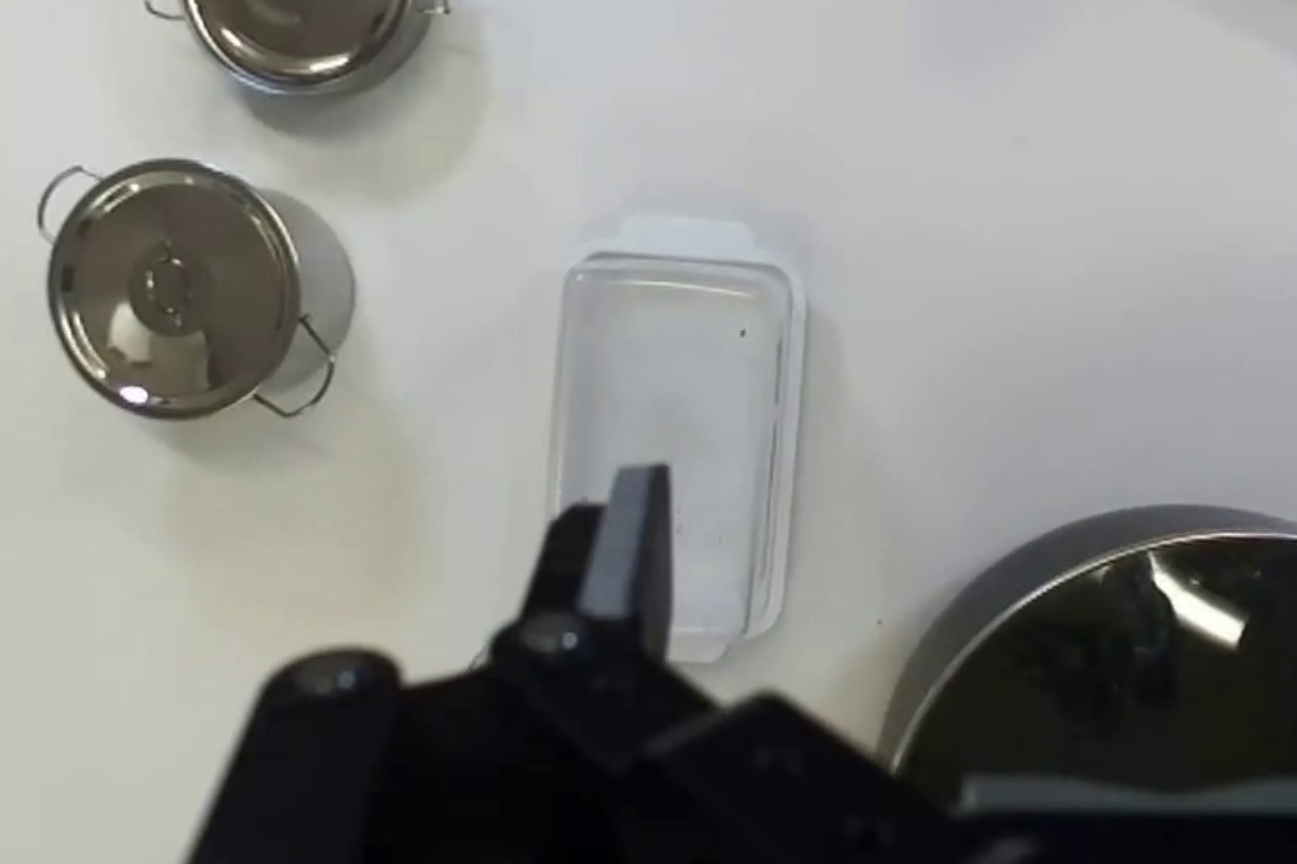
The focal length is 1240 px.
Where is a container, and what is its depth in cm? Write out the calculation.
Position in the image: (202, 283)
Edge pixels: (193, 161), (197, 415)
Apparent size = sqrt((197 - 193)**2 + (415 - 161)**2) = 254 px
True size ~ 9.6 cm
Distance from the camera = focal length * true size / apparent size = 1240 * 9.6 / 254 = 46.9 cm
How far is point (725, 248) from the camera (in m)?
0.520
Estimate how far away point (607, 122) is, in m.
0.522
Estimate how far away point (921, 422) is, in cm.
51.7
